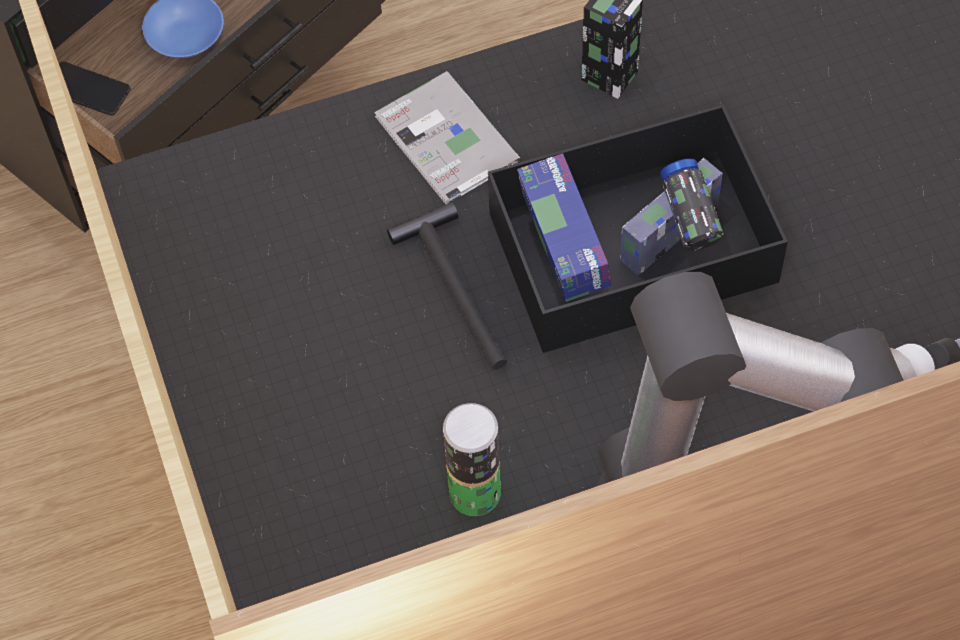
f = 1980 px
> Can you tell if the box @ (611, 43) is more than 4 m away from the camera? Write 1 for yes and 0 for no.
0
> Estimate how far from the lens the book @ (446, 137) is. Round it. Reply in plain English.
Approximately 3.2 m.
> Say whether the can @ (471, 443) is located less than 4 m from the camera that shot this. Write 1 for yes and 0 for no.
1
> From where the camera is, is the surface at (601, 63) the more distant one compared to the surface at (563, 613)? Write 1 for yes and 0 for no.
1
